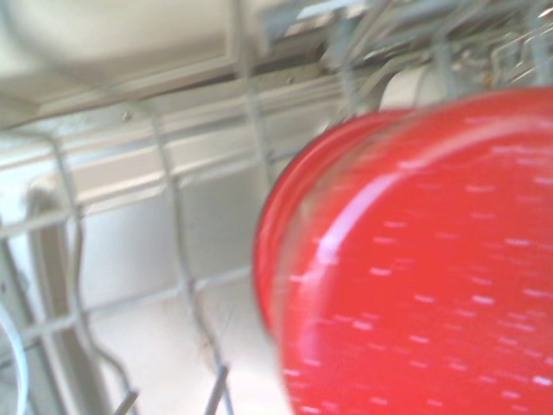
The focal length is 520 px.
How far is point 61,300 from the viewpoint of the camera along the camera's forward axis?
1.362 feet

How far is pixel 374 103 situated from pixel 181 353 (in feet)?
0.911

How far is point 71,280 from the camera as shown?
0.418 meters

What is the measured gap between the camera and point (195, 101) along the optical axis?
452 mm

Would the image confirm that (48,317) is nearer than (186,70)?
Yes

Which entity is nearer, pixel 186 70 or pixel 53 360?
pixel 53 360

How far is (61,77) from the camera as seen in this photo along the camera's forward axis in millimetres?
496

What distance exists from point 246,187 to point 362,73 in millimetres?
144

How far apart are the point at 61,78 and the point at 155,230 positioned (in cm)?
17.9

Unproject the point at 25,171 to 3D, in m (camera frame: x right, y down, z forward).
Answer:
(-0.200, -0.030, 0.404)

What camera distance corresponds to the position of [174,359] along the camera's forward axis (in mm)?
468

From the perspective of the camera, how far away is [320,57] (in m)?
0.528

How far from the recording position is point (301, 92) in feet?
1.555

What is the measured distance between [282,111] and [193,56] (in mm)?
137

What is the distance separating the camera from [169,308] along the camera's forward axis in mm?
467

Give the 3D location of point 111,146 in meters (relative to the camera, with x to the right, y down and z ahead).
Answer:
(-0.140, -0.052, 0.422)

